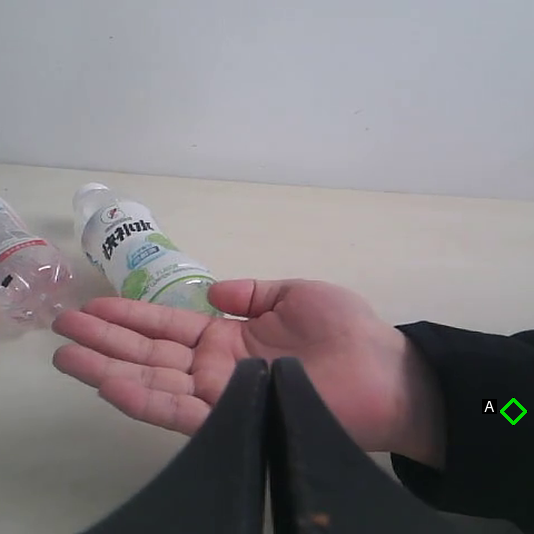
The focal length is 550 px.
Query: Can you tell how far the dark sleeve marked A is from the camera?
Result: 222 millimetres
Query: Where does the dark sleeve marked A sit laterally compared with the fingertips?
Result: 100 millimetres right
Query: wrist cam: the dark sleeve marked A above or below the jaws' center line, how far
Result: 68 millimetres down
